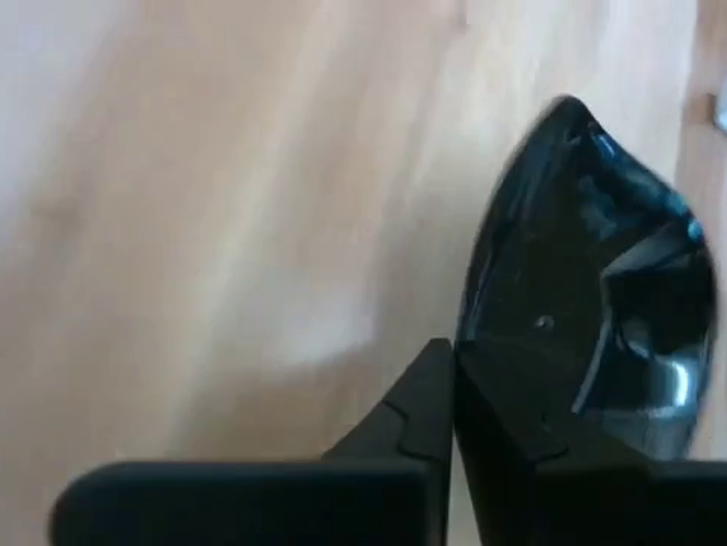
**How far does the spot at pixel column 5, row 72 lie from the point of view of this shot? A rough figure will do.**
around 0.11m

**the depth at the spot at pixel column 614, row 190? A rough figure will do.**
around 0.12m

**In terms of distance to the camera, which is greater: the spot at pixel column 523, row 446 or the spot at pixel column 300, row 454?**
the spot at pixel column 300, row 454

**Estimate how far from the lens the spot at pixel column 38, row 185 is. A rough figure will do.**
around 0.11m

